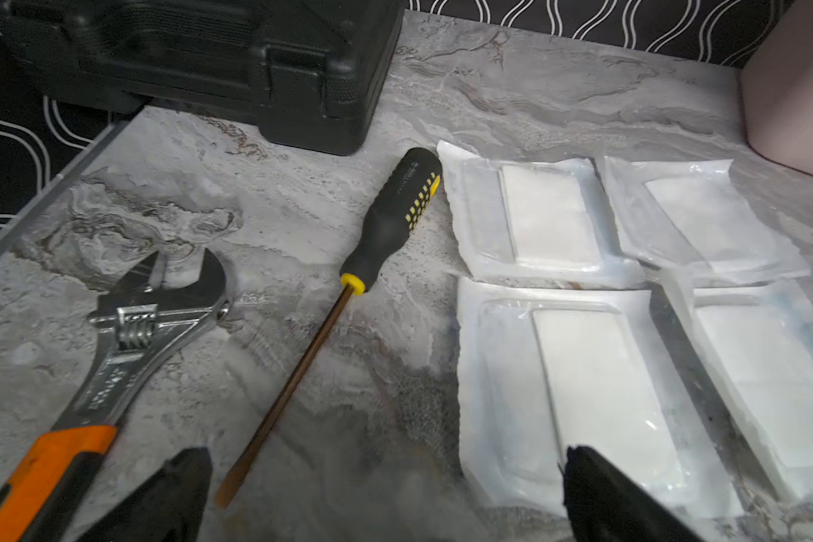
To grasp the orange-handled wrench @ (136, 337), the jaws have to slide left.
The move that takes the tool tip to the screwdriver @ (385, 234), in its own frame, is 3 millimetres left, 11 millimetres up and 120 millimetres forward.
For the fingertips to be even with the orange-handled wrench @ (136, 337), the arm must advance 75 millimetres.
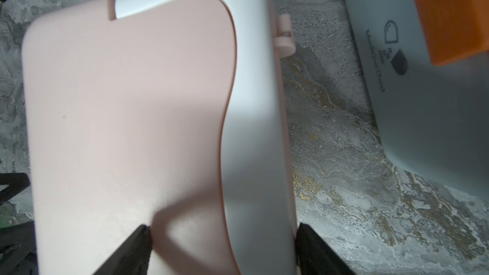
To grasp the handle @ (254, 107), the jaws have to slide right.
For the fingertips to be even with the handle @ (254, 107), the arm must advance 16 millimetres.
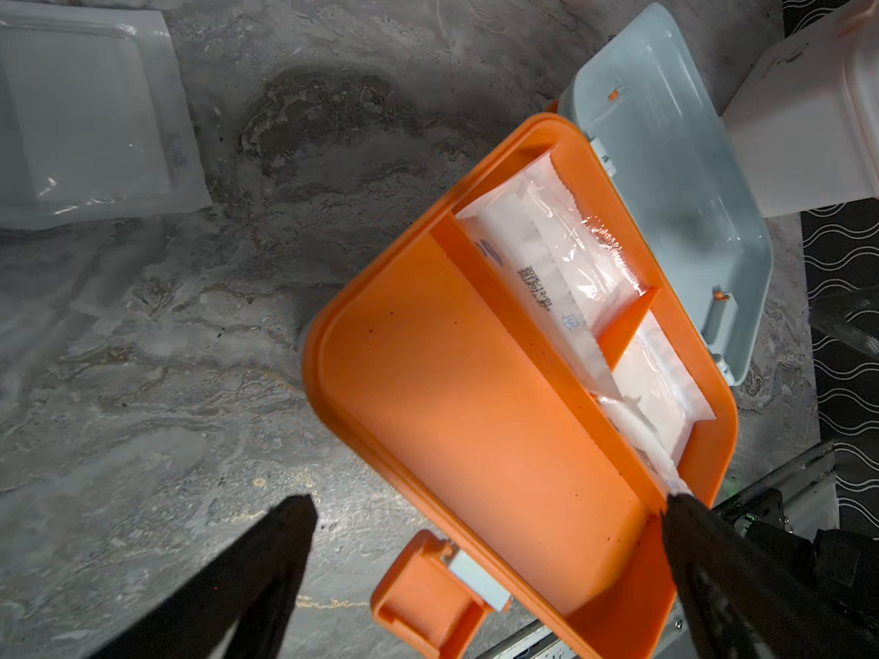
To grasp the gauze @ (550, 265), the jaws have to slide right.
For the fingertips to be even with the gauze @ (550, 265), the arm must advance 82 millimetres.
